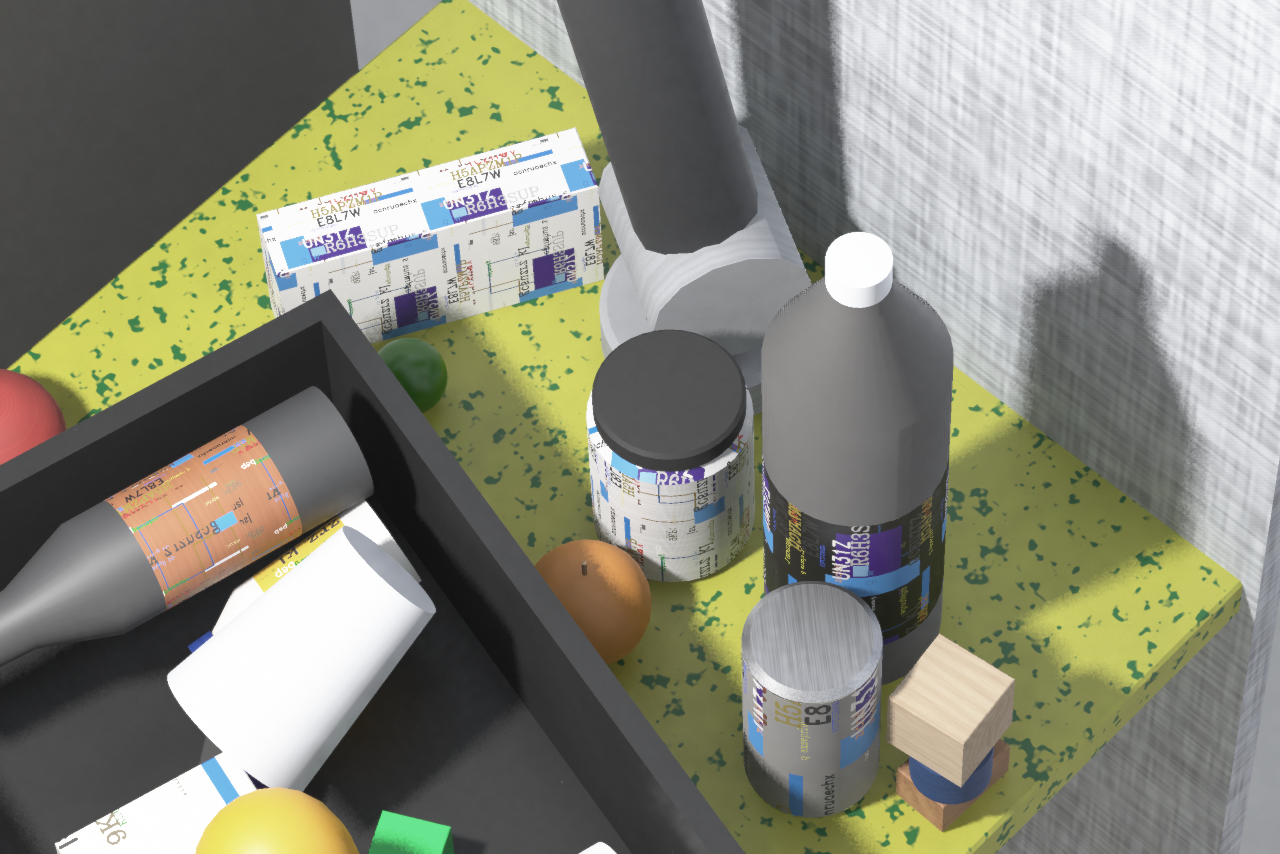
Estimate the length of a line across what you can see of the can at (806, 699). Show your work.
Real size: about 6.5 cm
Opposite edges: (742, 699), (880, 699)
Size in pixels = 880 - 742 = 138 px
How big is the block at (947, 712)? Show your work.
Real size: about 5.8 cm
Opposite edges: (918, 760), (981, 659)
Size in pixels = sqrt((981 - 918)^2 + (760 - 659)^2) = 119 px
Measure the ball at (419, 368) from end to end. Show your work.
Real size: about 3.6 cm
Opposite edges: (398, 339), (441, 397)
Size in pixels = sqrt((441 - 398)^2 + (397 - 339)^2) = 72 px
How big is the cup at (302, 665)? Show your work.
Real size: about 12.2 cm
Opposite edges: (220, 748), (401, 567)
Size in pixels = sqrt((401 - 220)^2 + (748 - 567)^2) = 256 px
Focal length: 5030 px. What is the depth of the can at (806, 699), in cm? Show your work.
Distance from the camera = focal length * real size / size in pixels = 5030 * 6.5 / 138 = 236.9 cm
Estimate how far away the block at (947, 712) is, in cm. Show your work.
Distance from the camera = focal length * real size / size in pixels = 5030 * 5.8 / 119 = 245.2 cm
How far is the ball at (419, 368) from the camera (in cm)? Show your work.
Distance from the camera = focal length * real size / size in pixels = 5030 * 3.6 / 72 = 251.5 cm
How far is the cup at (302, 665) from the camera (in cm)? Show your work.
Distance from the camera = focal length * real size / size in pixels = 5030 * 12.2 / 256 = 239.7 cm
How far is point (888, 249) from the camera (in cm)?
223.3
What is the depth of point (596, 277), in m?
2.599
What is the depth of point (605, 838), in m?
2.426
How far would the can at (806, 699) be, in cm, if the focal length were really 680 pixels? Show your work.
Distance from the camera = focal length * real size / size in pixels = 680 * 6.5 / 138 = 32.0 cm
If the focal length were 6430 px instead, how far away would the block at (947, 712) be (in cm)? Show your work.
Distance from the camera = focal length * real size / size in pixels = 6430 * 5.8 / 119 = 313.4 cm
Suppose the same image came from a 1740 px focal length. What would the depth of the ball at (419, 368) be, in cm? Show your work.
Distance from the camera = focal length * real size / size in pixels = 1740 * 3.6 / 72 = 87.0 cm
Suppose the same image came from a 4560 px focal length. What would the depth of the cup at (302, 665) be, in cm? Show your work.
Distance from the camera = focal length * real size / size in pixels = 4560 * 12.2 / 256 = 217.3 cm
